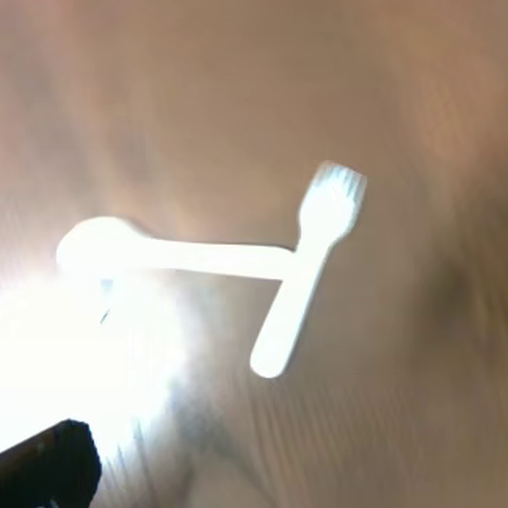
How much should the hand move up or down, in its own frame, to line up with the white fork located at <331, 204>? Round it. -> 5 centimeters down
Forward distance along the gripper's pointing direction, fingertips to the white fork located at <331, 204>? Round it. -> 28 centimeters
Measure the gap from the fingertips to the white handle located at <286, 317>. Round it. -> 27 centimeters
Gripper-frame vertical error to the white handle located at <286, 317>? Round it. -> 12 centimeters down
